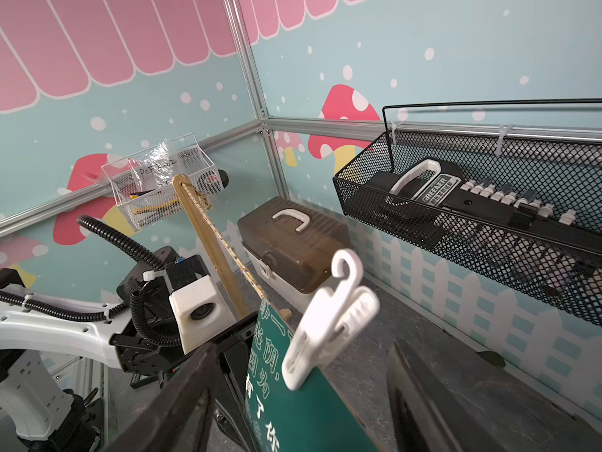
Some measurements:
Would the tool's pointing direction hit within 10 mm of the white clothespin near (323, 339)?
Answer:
No.
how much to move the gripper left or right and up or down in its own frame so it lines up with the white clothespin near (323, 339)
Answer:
Right 7 mm; down 22 mm.
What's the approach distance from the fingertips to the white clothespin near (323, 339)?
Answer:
Around 28 mm.
